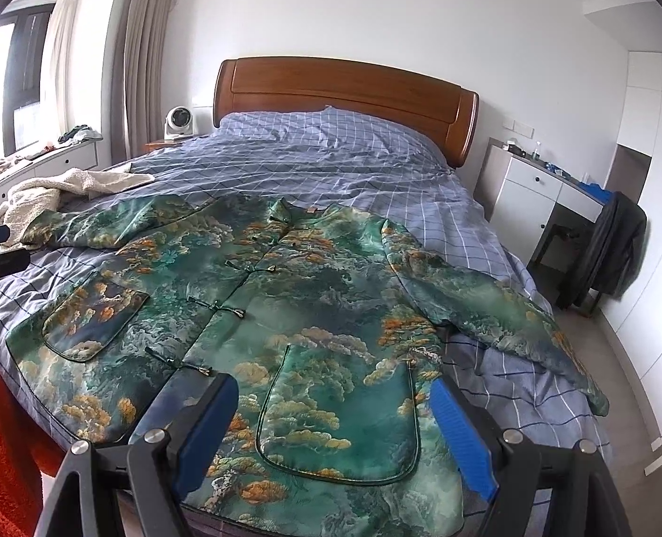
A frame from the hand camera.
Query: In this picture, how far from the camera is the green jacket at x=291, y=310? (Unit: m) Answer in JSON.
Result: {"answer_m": 0.36}
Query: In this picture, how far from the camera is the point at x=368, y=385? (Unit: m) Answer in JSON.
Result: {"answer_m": 0.27}
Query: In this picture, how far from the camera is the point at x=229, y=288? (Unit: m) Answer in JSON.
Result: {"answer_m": 0.38}
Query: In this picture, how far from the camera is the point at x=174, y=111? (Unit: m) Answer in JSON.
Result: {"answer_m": 1.86}
